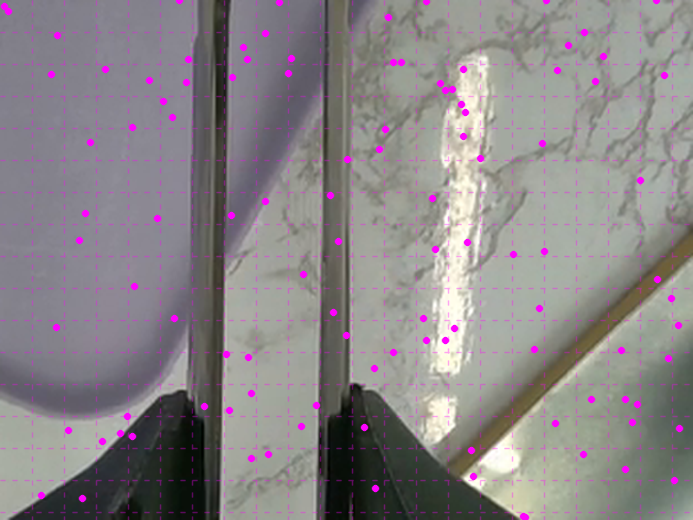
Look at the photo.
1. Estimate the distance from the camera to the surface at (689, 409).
12.5 in.
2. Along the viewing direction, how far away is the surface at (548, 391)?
12.0 in.
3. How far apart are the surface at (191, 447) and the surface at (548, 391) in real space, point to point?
7.7 in.
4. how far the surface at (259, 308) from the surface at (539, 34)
4.7 in.
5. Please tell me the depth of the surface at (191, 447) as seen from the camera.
5.2 in.
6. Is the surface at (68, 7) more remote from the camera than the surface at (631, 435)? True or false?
False.
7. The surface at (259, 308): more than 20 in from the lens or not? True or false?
False.
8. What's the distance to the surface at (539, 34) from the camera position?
10.6 in.
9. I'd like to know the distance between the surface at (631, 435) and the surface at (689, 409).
0.9 in.
